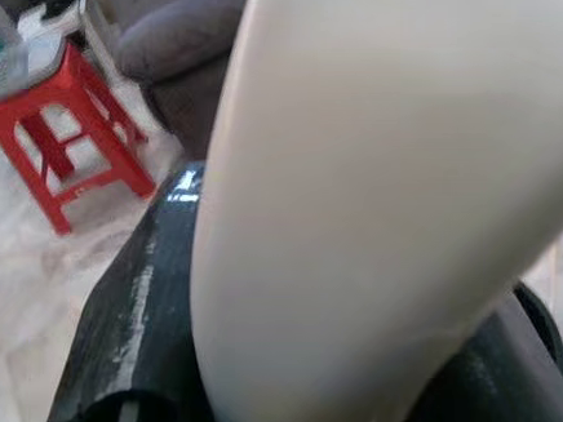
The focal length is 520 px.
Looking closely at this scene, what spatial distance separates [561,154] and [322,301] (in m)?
0.034

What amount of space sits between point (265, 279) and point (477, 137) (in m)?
0.032

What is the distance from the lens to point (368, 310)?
71 millimetres

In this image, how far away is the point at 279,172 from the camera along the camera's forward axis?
0.229 ft

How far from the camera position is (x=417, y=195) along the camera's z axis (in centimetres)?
6.6

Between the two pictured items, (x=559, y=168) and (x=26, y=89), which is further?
(x=26, y=89)

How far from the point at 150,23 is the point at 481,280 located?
930 millimetres

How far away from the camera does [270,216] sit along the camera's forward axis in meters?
0.071

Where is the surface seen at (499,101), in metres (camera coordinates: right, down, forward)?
(0.025, -0.013, 0.063)

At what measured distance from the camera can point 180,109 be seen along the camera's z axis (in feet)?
3.091

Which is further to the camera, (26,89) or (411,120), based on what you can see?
(26,89)

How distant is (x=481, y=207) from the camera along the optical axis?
0.215ft

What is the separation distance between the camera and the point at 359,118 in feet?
0.216

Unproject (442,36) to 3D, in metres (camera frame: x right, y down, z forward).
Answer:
(0.019, -0.021, 0.063)

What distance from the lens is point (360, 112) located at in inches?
2.59

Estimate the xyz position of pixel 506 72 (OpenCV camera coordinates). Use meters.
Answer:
(0.026, -0.016, 0.062)

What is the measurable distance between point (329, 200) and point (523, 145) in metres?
0.023

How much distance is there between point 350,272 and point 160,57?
870mm

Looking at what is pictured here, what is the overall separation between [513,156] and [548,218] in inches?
0.43

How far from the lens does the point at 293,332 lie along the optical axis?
0.240 ft

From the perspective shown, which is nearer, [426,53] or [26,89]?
[426,53]
